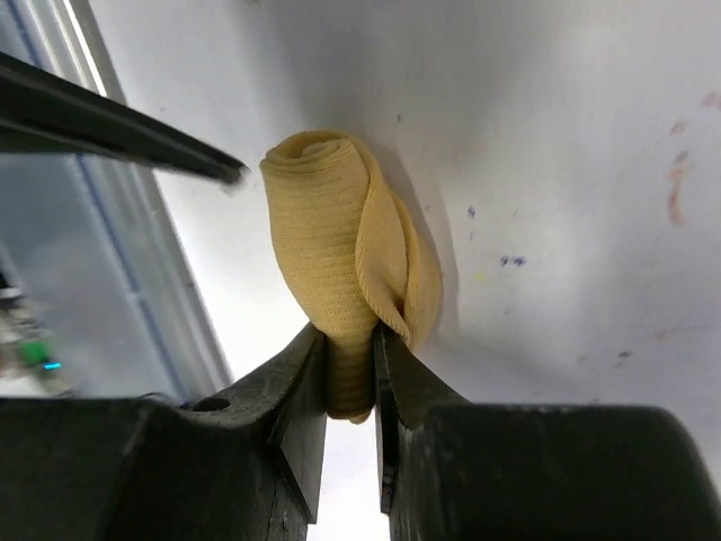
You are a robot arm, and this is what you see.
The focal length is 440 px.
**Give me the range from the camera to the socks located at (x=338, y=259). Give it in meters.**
~0.112m

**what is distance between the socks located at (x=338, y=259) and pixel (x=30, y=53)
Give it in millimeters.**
~256mm

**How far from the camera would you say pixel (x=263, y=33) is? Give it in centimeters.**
~13.5cm

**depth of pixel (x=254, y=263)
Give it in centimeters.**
~19.1cm

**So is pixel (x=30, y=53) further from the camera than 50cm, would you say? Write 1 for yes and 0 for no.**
0

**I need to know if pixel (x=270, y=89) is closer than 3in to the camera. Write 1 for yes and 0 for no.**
0

